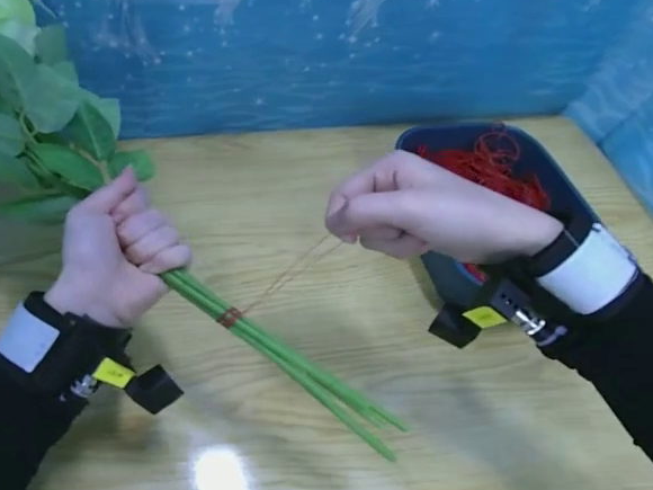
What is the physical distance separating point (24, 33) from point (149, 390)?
281 mm

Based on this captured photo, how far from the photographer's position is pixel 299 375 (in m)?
0.33

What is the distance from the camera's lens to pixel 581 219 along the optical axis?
31.8 centimetres

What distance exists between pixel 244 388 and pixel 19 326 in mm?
211

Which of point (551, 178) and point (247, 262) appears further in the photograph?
point (551, 178)

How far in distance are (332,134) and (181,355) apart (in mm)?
380

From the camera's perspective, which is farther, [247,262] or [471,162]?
[471,162]

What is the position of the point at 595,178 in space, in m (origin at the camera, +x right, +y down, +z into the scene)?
(0.317, -0.085, 0.752)

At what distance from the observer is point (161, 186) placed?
1.922 feet

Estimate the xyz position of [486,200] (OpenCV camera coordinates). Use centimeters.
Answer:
(8.4, -2.5, 32.0)

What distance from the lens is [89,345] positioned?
29.7 centimetres

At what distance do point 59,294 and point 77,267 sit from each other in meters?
0.02

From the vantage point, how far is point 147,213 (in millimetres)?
337

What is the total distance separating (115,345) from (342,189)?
0.18m

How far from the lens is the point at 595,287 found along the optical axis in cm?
31.2

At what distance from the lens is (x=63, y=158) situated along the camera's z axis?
335 mm

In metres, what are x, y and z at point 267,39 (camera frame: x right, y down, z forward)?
(-0.059, -0.218, 0.538)

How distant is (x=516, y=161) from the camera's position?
2.178 feet

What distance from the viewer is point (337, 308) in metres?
0.52

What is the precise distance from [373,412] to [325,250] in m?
0.27
